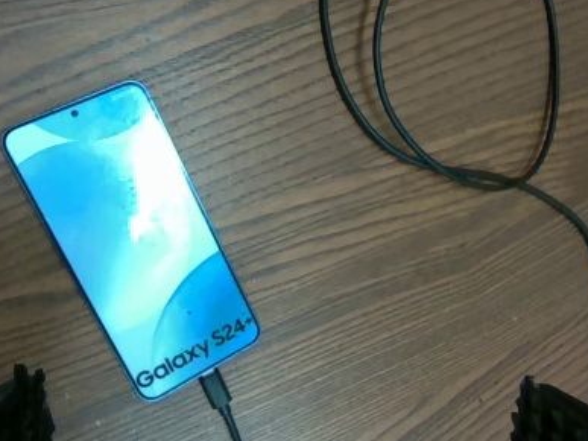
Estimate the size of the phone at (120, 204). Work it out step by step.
Actual size: about 15.7 cm
Opposite edges: (67, 105), (209, 368)
Size in the image = sqrt((209 - 67)^2 + (368 - 105)^2) = 299 px
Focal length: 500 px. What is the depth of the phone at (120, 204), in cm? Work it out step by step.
Distance from the camera = focal length * actual size / size in the image = 500 * 15.7 / 299 = 26.3 cm
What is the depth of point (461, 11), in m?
0.332
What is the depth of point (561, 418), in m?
0.083
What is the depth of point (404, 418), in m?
0.331
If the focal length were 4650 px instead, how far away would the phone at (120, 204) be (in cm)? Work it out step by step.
Distance from the camera = focal length * actual size / size in the image = 4650 * 15.7 / 299 = 244.2 cm
